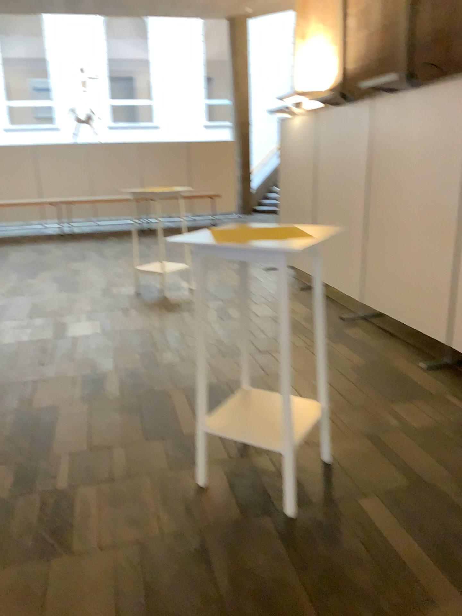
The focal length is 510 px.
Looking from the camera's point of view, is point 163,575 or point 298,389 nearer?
point 163,575

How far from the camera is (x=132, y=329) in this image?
4.73m

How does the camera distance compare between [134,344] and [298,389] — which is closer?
[298,389]

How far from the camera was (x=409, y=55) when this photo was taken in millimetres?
4242

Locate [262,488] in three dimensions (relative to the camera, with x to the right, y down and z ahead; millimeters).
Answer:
(142, 856, 2404)

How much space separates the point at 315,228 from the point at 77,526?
5.35 ft

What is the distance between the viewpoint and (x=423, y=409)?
3.11 m

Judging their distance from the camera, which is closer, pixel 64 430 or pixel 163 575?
pixel 163 575

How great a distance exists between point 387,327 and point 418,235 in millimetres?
962

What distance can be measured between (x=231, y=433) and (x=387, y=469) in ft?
2.71

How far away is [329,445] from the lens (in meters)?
2.56

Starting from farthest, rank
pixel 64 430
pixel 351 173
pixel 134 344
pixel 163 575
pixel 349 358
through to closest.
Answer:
1. pixel 351 173
2. pixel 134 344
3. pixel 349 358
4. pixel 64 430
5. pixel 163 575

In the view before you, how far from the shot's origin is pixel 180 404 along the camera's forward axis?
3.26 meters

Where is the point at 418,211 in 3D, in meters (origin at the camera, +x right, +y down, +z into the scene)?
(1.41, -0.71, 3.88)

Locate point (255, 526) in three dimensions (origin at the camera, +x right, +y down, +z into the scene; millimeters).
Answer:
(97, 929, 2154)

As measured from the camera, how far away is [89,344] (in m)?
4.39

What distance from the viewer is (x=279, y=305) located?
2.09 metres

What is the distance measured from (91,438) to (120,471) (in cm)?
41

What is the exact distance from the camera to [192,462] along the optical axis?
2.64 meters

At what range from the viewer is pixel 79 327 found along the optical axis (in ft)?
15.8

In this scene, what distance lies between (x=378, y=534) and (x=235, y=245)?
1.31m

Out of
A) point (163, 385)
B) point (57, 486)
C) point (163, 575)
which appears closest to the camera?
point (163, 575)

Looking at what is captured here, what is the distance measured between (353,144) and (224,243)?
305 centimetres
